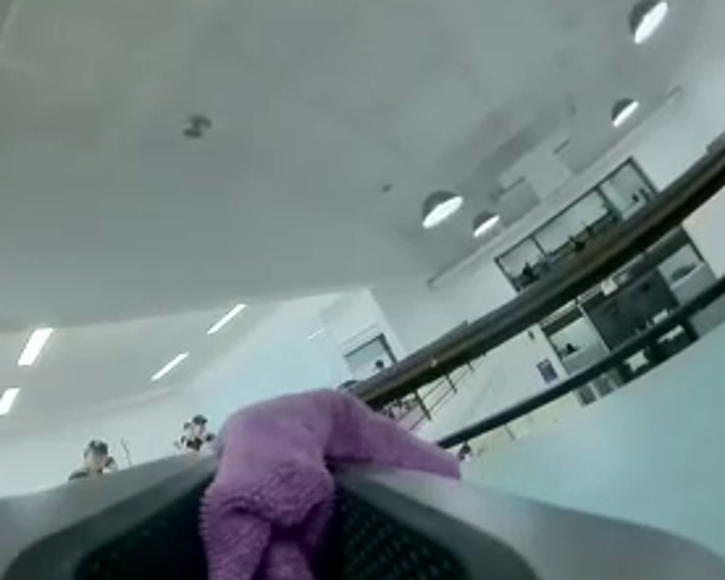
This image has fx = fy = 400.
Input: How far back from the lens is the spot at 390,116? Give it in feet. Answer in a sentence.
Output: Along the camera's viewing axis, the spot at 390,116 is 13.9 feet out.
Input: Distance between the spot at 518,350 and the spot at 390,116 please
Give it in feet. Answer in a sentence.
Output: From the spot at 518,350 to the spot at 390,116 it is 16.3 feet.
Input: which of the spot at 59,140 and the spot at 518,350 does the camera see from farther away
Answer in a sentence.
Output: Of the spot at 59,140 and the spot at 518,350, the one sitting further away is the spot at 518,350.
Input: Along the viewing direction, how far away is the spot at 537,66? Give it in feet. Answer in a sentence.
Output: In camera coordinates, the spot at 537,66 has a depth of 15.4 feet.
